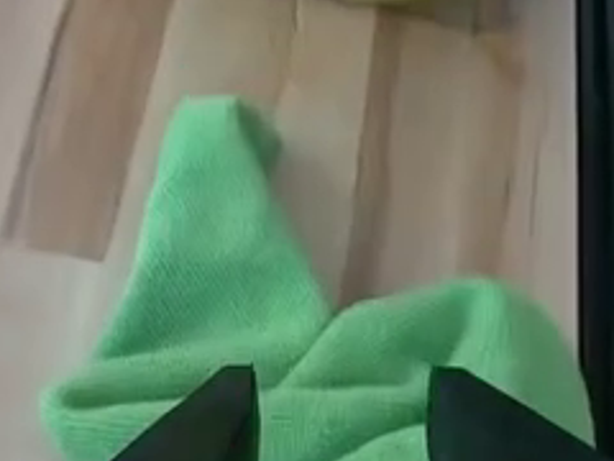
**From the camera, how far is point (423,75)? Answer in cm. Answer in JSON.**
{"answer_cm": 36.9}

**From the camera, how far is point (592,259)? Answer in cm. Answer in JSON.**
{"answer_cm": 34.2}

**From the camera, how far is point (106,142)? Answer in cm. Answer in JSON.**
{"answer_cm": 32.5}

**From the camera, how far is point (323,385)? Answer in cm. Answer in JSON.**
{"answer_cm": 25.9}

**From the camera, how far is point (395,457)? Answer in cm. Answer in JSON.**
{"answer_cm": 23.5}

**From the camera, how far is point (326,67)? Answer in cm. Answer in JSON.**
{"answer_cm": 36.1}

